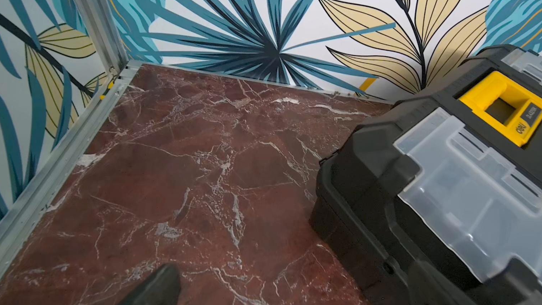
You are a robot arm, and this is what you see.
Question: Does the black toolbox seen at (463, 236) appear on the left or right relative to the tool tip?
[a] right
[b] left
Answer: [a] right

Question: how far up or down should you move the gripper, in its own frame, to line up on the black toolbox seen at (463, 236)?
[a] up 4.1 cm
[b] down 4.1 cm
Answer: [b] down 4.1 cm

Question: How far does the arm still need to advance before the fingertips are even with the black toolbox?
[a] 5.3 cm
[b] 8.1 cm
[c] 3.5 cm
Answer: [a] 5.3 cm

